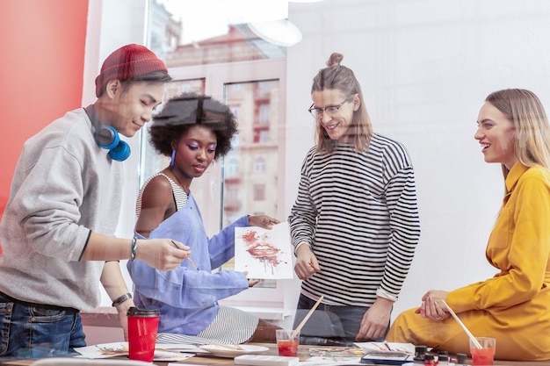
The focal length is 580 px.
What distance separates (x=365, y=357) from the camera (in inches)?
70.4

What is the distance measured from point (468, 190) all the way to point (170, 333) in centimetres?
119

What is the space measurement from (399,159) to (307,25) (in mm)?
636

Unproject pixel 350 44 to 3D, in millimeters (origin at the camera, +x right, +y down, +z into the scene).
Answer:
(281, -519, 2166)

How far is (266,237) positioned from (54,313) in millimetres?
783

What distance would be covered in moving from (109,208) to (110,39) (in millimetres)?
815

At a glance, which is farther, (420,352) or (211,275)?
(211,275)

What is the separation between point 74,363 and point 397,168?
1261 millimetres

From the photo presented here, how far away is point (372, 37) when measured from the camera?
2.15 m

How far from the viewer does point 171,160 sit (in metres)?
2.28

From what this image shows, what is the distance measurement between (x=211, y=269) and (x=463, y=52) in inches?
47.3

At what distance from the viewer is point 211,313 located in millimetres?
2182

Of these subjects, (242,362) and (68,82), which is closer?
(242,362)

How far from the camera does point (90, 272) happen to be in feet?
6.66

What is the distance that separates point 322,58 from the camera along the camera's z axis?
7.23ft

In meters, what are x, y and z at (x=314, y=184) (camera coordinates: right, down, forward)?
(0.15, 0.01, 2.17)

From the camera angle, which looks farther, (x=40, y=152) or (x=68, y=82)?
(x=68, y=82)

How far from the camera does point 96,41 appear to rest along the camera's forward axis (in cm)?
251

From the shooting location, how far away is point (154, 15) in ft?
8.27

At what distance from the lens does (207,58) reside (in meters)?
2.40

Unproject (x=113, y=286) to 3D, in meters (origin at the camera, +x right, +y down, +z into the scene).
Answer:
(-0.61, 0.39, 2.18)
